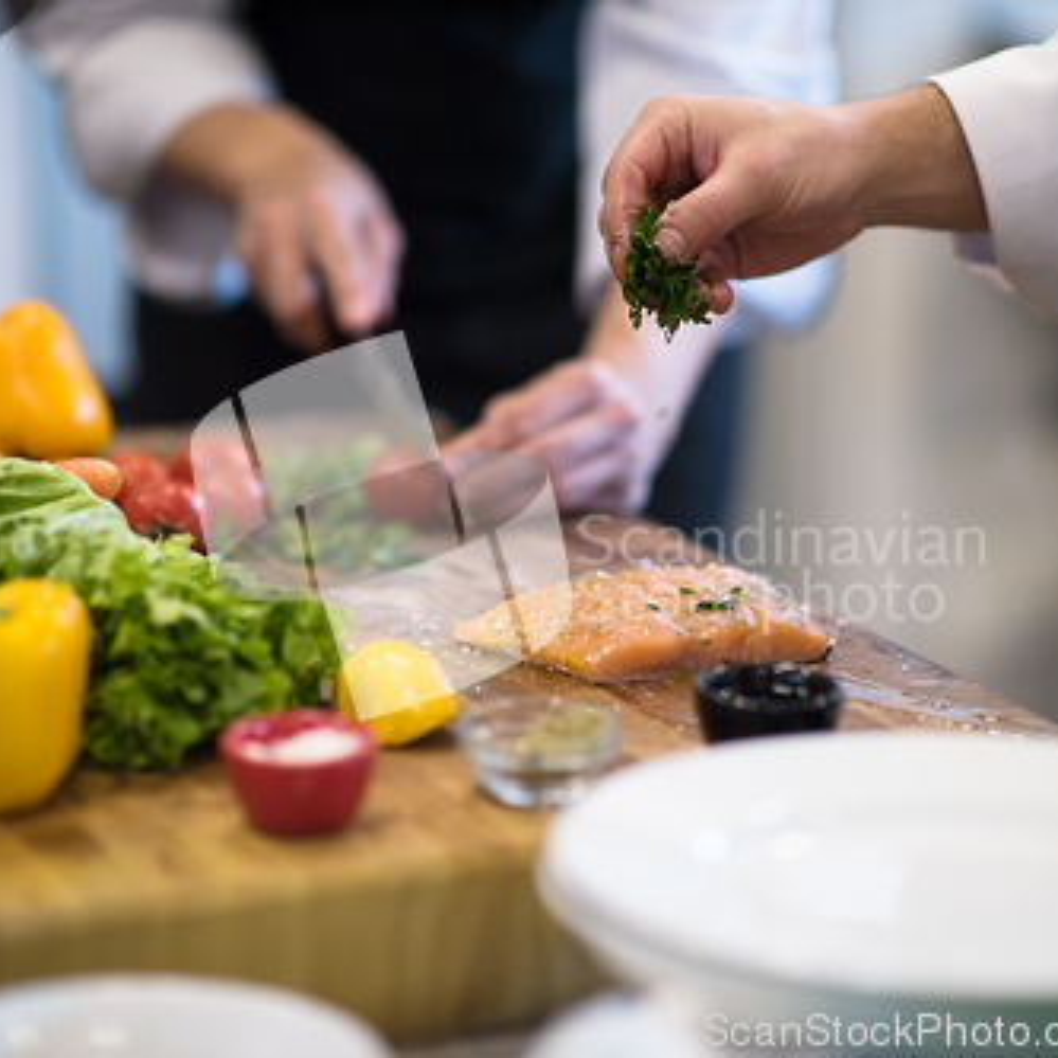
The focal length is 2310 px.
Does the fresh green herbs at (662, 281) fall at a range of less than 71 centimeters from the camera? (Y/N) N
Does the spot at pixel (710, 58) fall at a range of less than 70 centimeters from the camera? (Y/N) N
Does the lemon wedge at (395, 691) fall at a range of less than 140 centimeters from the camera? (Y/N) Y
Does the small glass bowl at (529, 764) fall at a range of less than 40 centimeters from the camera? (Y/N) N
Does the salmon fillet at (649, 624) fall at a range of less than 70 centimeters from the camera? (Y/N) N
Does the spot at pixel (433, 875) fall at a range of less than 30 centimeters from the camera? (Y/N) N
